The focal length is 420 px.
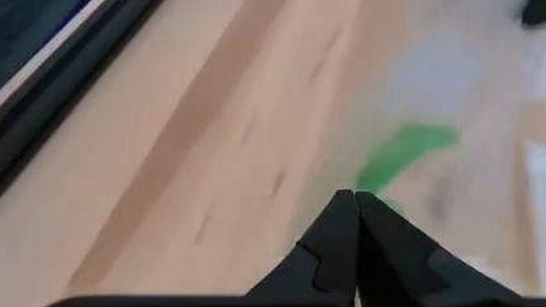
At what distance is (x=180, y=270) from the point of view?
210 millimetres

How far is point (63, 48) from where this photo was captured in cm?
26.0

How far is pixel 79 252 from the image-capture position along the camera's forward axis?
210mm

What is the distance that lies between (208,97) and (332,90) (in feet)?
0.28

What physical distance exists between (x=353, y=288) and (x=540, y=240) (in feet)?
0.77

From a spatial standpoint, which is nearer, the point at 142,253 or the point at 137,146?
the point at 142,253

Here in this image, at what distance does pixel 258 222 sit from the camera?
0.23 metres

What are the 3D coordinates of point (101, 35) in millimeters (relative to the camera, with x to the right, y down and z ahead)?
(-108, -75, 275)

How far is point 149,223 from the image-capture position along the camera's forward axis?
22.1 centimetres

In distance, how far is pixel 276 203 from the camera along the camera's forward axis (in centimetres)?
23.5

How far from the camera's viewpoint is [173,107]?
10.42 inches

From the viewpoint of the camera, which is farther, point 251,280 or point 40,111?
point 40,111

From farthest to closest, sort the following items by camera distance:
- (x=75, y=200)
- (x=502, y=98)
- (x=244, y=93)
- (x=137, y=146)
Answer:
(x=502, y=98), (x=244, y=93), (x=137, y=146), (x=75, y=200)

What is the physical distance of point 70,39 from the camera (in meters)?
0.26

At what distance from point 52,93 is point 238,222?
127mm

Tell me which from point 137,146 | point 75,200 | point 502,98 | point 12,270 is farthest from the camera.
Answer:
point 502,98

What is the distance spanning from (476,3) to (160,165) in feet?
1.05

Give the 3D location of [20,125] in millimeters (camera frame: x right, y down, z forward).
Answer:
(-130, -15, 231)

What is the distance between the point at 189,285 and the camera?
0.677 feet

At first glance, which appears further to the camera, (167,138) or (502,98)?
(502,98)

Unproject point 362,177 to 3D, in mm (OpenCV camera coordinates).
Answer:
(54, 14, 250)

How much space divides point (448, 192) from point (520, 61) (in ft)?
0.54
